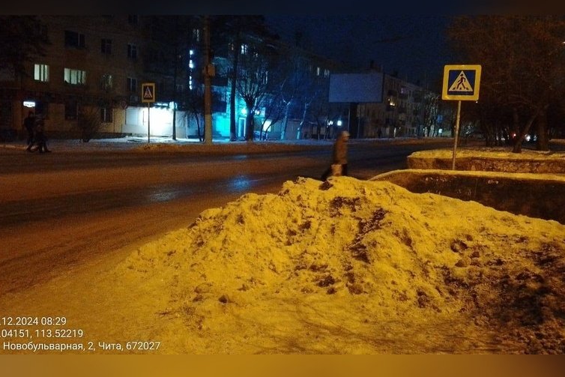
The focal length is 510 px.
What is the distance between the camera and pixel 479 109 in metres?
27.9

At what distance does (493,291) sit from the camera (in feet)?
16.3

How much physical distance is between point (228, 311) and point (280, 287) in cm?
76

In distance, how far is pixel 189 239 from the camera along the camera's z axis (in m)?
6.12

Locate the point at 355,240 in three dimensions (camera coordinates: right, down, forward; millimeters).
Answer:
(820, 580, 5721)

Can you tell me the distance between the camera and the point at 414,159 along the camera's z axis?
16106 mm

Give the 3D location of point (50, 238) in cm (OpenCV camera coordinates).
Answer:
(-338, 73, 745)

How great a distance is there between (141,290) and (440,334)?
293 centimetres

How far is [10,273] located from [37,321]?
1668mm

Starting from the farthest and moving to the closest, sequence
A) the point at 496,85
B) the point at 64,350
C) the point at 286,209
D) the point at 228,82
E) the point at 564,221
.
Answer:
the point at 228,82 > the point at 496,85 > the point at 564,221 > the point at 286,209 > the point at 64,350

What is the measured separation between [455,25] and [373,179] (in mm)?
12137

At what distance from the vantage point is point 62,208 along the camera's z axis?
9649mm

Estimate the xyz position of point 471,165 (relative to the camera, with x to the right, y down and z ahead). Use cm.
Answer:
(555, -68, 1492)

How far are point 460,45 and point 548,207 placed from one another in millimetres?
14377

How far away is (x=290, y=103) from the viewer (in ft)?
161

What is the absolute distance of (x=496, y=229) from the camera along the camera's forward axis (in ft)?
19.6

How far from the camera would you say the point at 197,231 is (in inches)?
246

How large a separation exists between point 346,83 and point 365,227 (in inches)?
2141

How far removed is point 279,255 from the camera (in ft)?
18.5

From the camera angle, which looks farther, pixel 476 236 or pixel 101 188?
pixel 101 188

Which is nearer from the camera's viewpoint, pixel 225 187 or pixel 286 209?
pixel 286 209

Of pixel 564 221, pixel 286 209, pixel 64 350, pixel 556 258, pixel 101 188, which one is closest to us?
pixel 64 350
